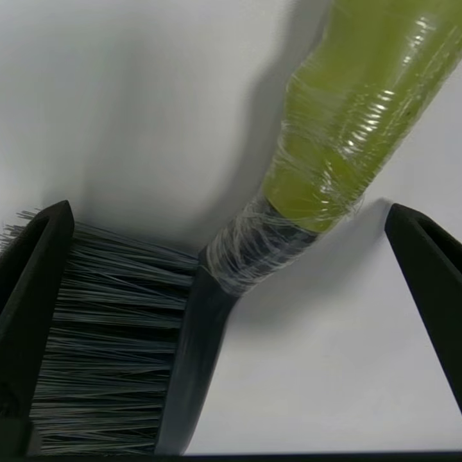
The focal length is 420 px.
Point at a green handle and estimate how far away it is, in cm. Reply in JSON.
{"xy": [365, 84], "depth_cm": 8.3}
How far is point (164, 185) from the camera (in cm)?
13.4
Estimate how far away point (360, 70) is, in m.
0.082
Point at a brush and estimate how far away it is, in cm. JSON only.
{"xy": [148, 297], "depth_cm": 12.0}
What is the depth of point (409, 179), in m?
0.122
